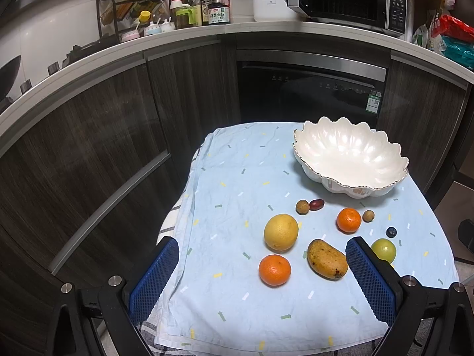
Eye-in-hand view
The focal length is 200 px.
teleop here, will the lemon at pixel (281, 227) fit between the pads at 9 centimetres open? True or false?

true

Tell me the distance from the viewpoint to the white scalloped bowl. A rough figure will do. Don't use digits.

forty-nine centimetres

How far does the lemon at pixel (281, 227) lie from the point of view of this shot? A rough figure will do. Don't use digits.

thirty centimetres

